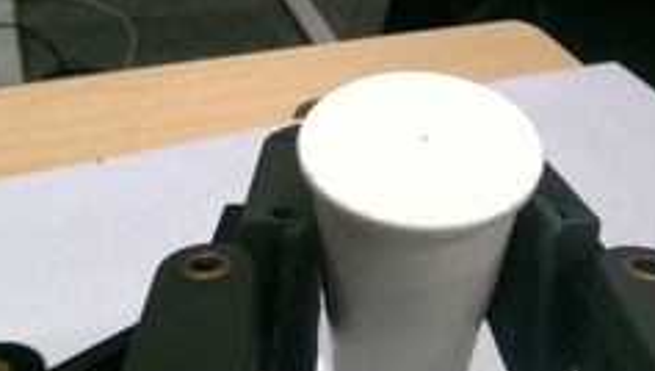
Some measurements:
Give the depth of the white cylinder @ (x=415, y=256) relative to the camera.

7.9 cm, roughly.

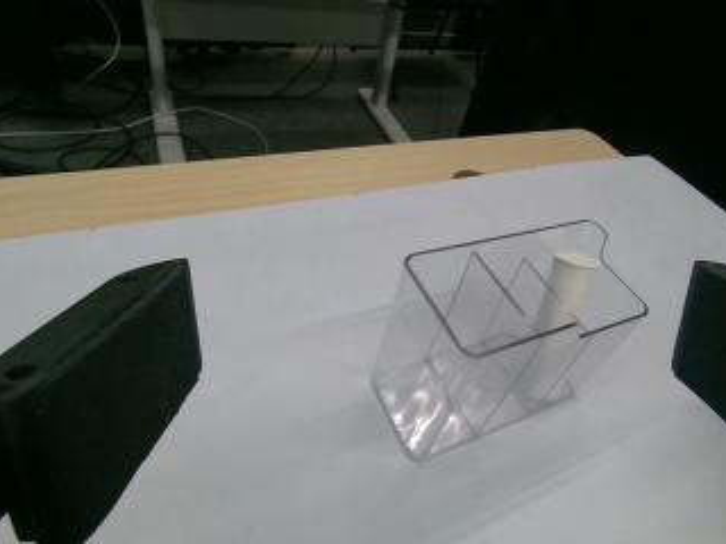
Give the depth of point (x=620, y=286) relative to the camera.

26.6 cm, roughly.

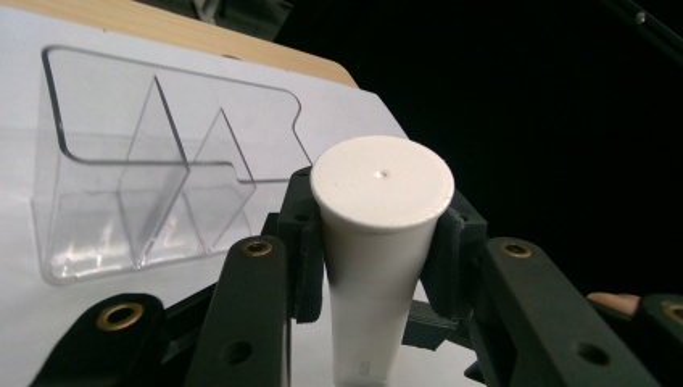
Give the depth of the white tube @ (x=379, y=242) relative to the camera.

7.8 cm, roughly.

